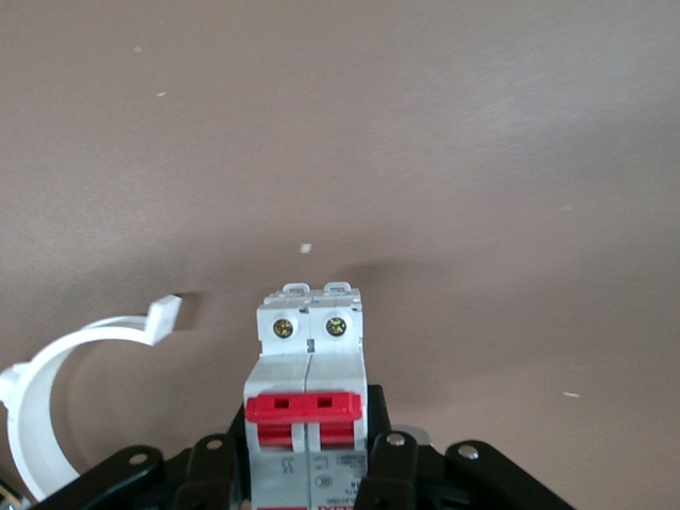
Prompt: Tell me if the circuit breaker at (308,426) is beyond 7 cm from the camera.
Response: Yes

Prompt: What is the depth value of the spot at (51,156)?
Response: 20.4 cm

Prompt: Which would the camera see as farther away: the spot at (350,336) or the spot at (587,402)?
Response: The spot at (587,402)

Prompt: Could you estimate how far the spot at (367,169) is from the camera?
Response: 19.7 cm

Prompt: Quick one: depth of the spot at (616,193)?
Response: 19.3 cm

